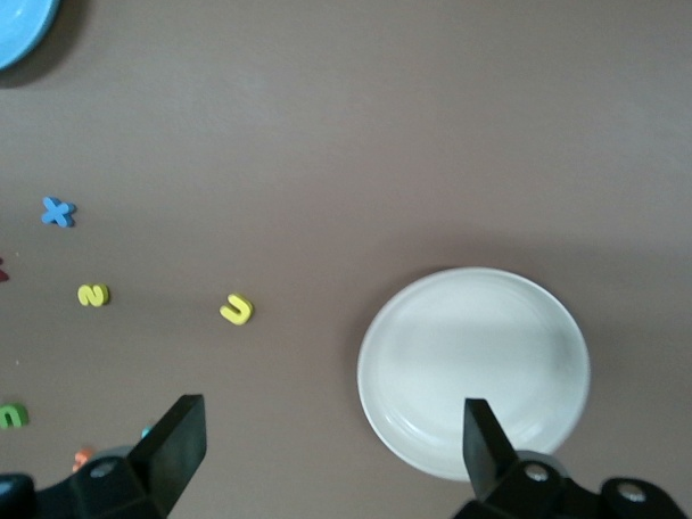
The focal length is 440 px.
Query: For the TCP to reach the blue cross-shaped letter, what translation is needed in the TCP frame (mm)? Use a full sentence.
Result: For the jaws to reach the blue cross-shaped letter, they need to travel 267 millimetres to the left, 64 millimetres up and 246 millimetres forward.
